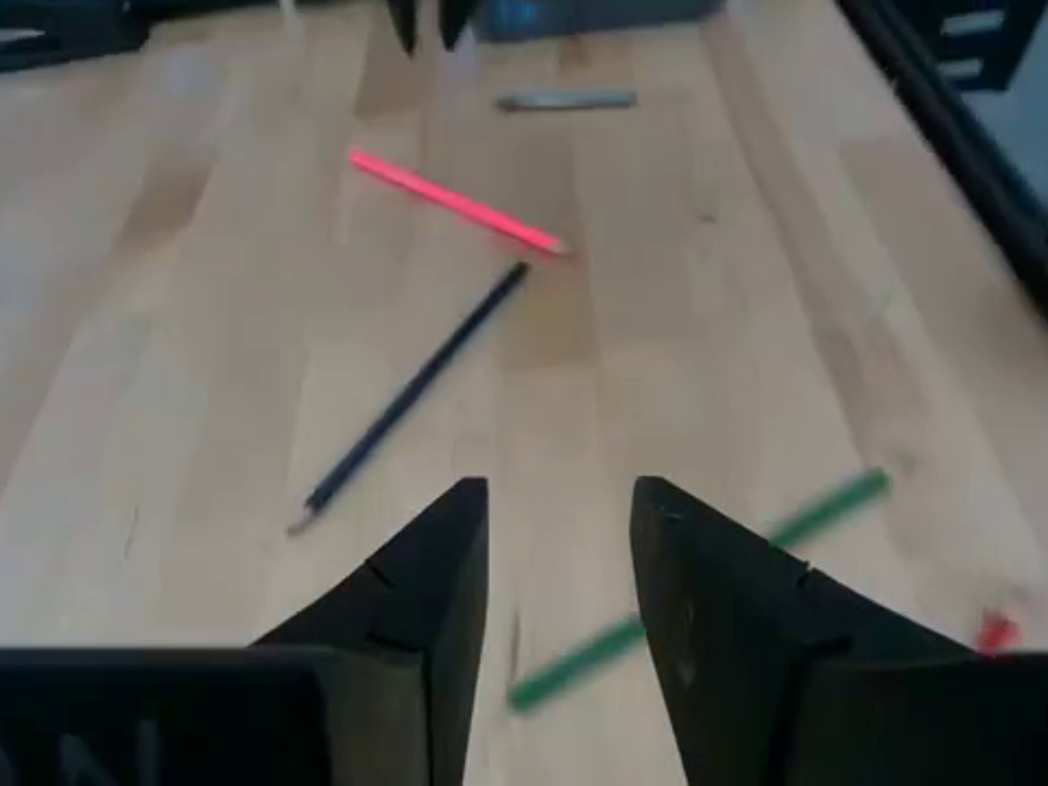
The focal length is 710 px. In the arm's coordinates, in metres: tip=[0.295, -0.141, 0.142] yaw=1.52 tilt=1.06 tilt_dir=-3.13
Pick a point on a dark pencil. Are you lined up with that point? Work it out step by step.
Dark pencil: pixel (365, 446)
Spot straight below the gripper: (580, 770)
Offset right in the image ≈ -0.084 m
Offset up in the image ≈ 0.131 m
Image right, in the arm's axes = (cos(yaw), sin(yaw)) = (cos(1.52), sin(1.52)) = (0.051, 0.999)
Image up, in the arm's axes = (-sin(yaw), cos(yaw)) = (-0.999, 0.051)
Move = offset right · image right + offset up · image up = -0.084 · (0.051, 0.999) + 0.131 · (-0.999, 0.051) = (-0.135, -0.077) m
Goal = tip + move = (0.295, -0.141) + (-0.135, -0.077) = (0.160, -0.218) m
Length of the move = √((-0.135)² + (-0.077)²) = 0.155 m
Lined up (within 0.02 m)? 0.155 ≥ 0.02, so no
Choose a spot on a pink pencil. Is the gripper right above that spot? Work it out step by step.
Pink pencil: pixel (485, 217)
Spot straight below the gripper: (580, 770)
Offset right in the image ≈ -0.032 m
Offset up in the image ≈ 0.277 m
Image right, in the arm's axes = (cos(yaw), sin(yaw)) = (cos(1.52), sin(1.52)) = (0.051, 0.999)
Image up, in the arm's axes = (-sin(yaw), cos(yaw)) = (-0.999, 0.051)
Move = offset right · image right + offset up · image up = -0.032 · (0.051, 0.999) + 0.277 · (-0.999, 0.051) = (-0.278, -0.018) m
Goal = tip + move = (0.295, -0.141) + (-0.278, -0.018) = (0.017, -0.159) m
Length of the move = √((-0.278)² + (-0.018)²) = 0.279 m
Lined up (within 0.02 m)? 0.279 ≥ 0.02, so no
